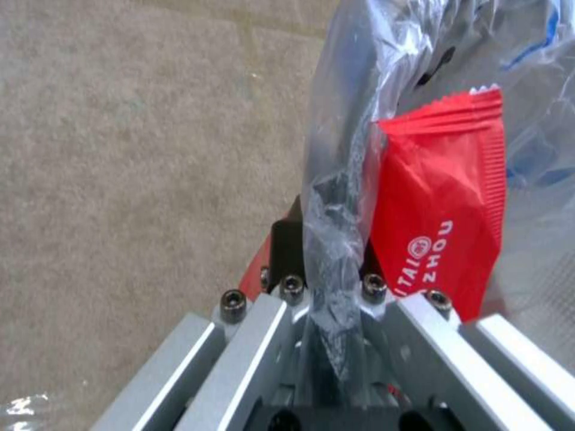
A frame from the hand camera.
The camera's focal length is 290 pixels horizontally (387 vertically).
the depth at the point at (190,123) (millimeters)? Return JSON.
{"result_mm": 578}
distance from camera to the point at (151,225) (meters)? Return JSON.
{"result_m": 0.475}
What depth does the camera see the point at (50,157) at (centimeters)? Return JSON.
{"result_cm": 45.9}
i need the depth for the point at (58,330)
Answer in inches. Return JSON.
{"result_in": 14.9}
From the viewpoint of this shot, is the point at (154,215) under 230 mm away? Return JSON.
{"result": false}
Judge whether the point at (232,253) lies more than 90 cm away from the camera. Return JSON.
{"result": false}
